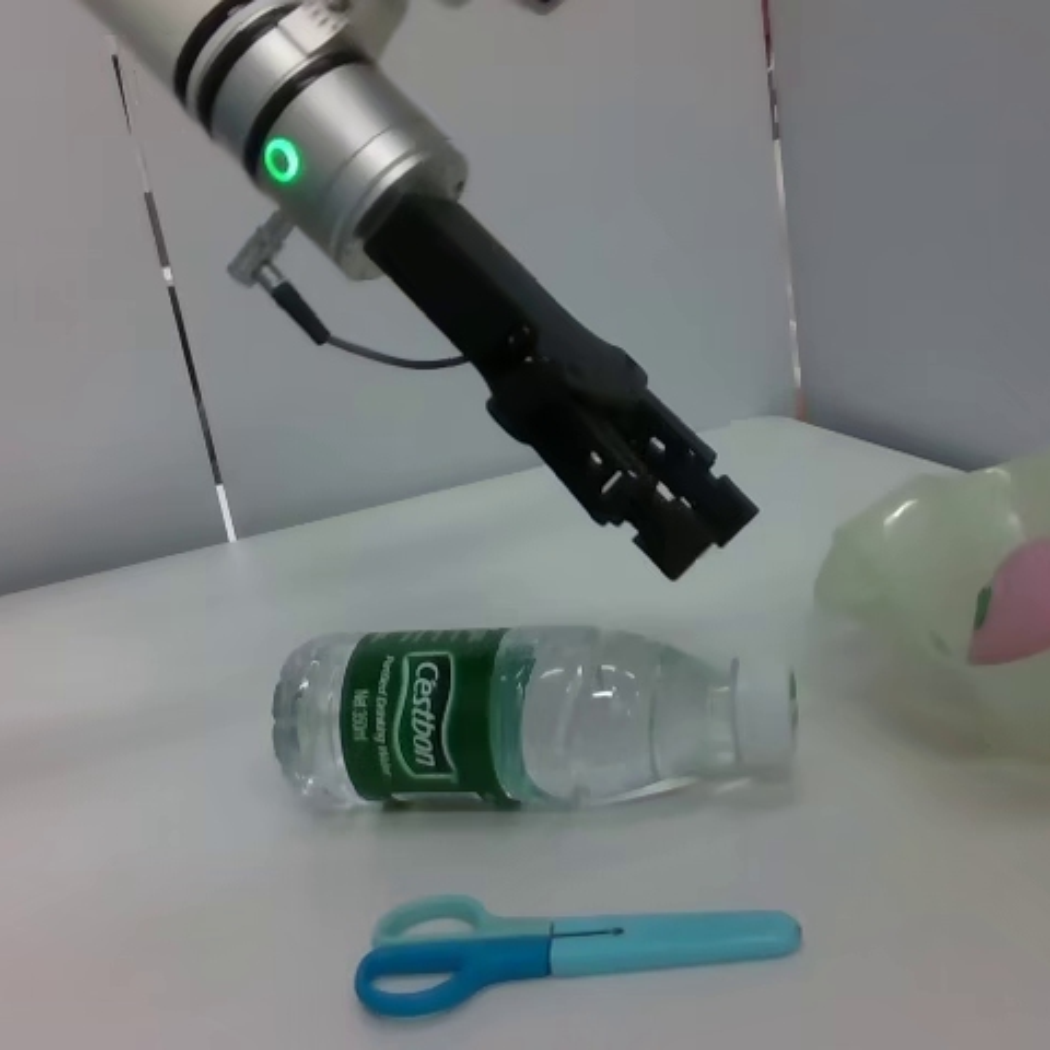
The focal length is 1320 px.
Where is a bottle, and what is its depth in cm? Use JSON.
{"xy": [534, 716], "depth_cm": 43.6}
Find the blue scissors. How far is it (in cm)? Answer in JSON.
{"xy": [491, 952], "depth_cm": 37.5}
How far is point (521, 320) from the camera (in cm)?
42.2
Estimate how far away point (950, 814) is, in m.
0.421
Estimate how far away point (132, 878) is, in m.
0.458
